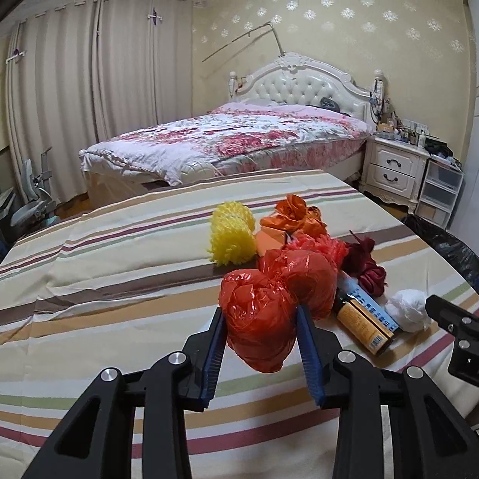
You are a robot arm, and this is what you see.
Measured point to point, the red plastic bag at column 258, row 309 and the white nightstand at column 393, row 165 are 192.9 centimeters apart.
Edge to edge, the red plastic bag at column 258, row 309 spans 3.2 centimeters.
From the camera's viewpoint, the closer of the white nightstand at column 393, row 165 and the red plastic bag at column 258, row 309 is the red plastic bag.
